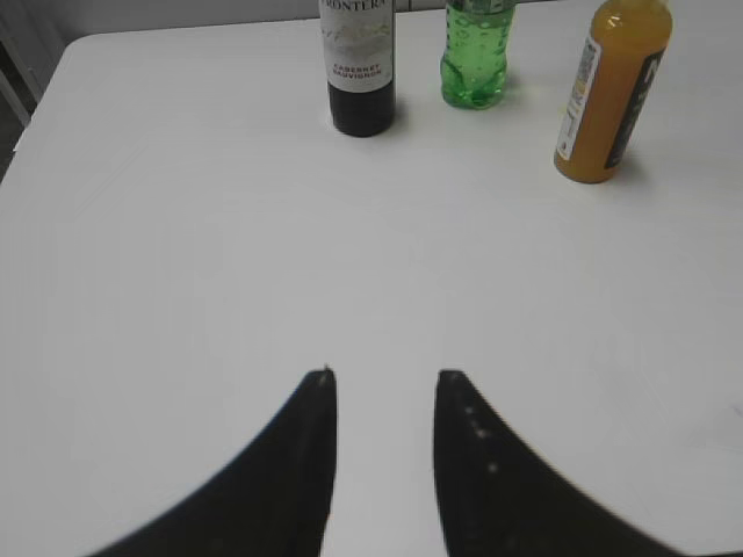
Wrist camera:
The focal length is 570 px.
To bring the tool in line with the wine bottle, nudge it left.
